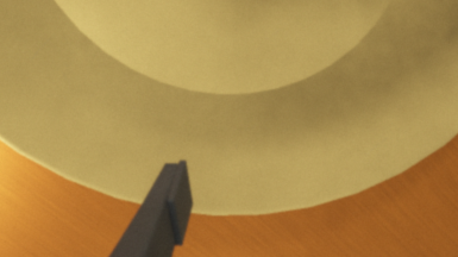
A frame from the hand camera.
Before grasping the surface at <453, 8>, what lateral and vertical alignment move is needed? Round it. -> 2 inches right / 1 inch up
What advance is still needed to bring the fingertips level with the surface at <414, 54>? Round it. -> 3 inches
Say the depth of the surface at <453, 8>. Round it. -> 8 inches
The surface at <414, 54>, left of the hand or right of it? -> Right
